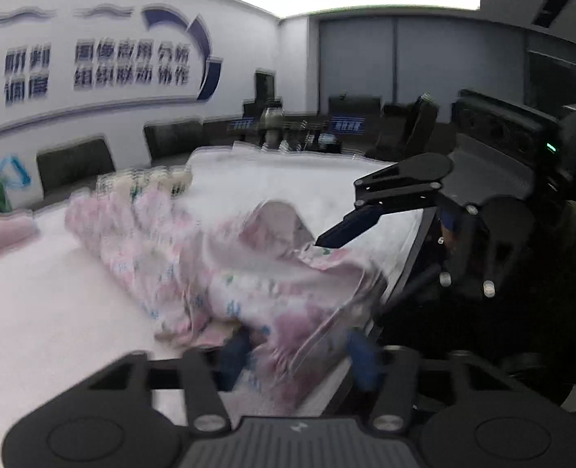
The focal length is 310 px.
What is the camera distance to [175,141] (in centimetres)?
176.1

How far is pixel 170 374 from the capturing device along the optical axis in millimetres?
83

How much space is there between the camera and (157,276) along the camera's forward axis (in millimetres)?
211

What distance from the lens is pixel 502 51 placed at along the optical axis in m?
2.678

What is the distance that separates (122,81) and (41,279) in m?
2.868

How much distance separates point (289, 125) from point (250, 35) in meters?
3.355

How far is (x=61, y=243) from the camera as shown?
14.19 inches

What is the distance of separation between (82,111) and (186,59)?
1.311 m

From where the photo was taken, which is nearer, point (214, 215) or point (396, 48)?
point (214, 215)

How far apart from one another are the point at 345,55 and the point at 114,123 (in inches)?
125.21

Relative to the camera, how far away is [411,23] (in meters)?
3.203

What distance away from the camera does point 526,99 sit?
8.975 ft

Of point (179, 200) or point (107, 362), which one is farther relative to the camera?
point (179, 200)

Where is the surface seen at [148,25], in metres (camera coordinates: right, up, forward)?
(-1.421, 2.150, 2.335)

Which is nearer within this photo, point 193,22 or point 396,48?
point 193,22

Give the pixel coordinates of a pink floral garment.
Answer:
(227, 277)

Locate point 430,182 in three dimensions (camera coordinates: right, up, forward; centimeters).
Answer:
(10.5, 4.0, 20.9)

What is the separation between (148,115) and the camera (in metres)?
2.677

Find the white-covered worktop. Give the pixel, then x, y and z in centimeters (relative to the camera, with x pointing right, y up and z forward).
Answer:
(55, 318), at (-20.0, -6.5, 19.8)
